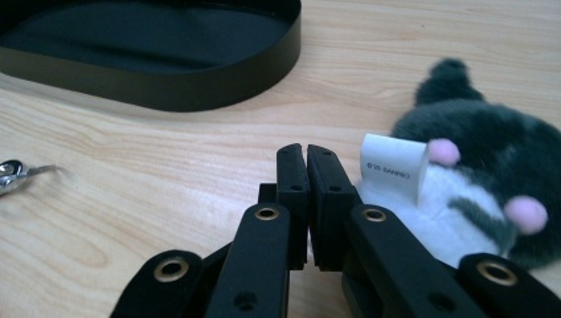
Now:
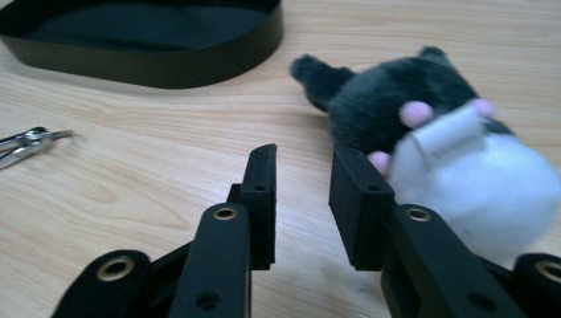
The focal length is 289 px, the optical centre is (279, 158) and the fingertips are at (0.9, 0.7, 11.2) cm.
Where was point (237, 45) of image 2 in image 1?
[253, 65]
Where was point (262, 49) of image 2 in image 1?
[281, 67]
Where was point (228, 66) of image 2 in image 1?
[241, 87]
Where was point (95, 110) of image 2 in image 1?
[83, 136]
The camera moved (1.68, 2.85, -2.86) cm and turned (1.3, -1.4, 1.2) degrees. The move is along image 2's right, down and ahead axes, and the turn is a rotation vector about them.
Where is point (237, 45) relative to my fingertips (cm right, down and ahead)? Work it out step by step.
In image 1: (253, 65)
Lens distortion: small
Corrected for the turn = (253, 65) rotated by (-1.3, 1.4, -1.2) degrees = (258, 73)
Disparity in y = 73 - 45 = 28 px
Pixels from centre = 73 - 158 = -85 px
Depth = (focal length * move down - pixels from centre * move ahead) / disparity = (289 * 2.85 - (-85) * (-2.86)) / 28 = (823.65 - 243.1) / 28 = 580.55 / 28 = 20.7 cm
Right of the camera = (x - centre x) * depth / focal length = (237 - 279) * 20.7 / 289 = -3.0 cm
Down from the camera = (y - centre y) * depth / focal length = (45 - 158) * 20.7 / 289 = -8.1 cm
From the fingertips = (right, down, depth) - fingertips = (-3.0, -8.1, 20.7) - (0.9, 0.7, 11.2) = (-3.9, -8.8, 9.5) cm
Is that point where the fingertips would close? no
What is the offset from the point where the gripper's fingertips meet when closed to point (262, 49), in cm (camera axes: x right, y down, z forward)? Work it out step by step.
In image 1: (281, 67)
Lens distortion: small
Corrected for the turn = (281, 67) rotated by (-1.3, 1.4, -1.2) degrees = (286, 74)
Disparity in y = 74 - 49 = 25 px
Pixels from centre = 74 - 158 = -84 px
Depth = (focal length * move down - pixels from centre * move ahead) / disparity = (289 * 2.85 - (-84) * (-2.86)) / 25 = (823.65 - 240.24) / 25 = 583.41 / 25 = 23.3 cm
Right of the camera = (x - centre x) * depth / focal length = (262 - 279) * 23.3 / 289 = -1.4 cm
Down from the camera = (y - centre y) * depth / focal length = (49 - 158) * 23.3 / 289 = -8.8 cm
From the fingertips = (right, down, depth) - fingertips = (-1.4, -8.8, 23.3) - (0.9, 0.7, 11.2) = (-2.3, -9.5, 12.1) cm
Is that point where the fingertips would close? no
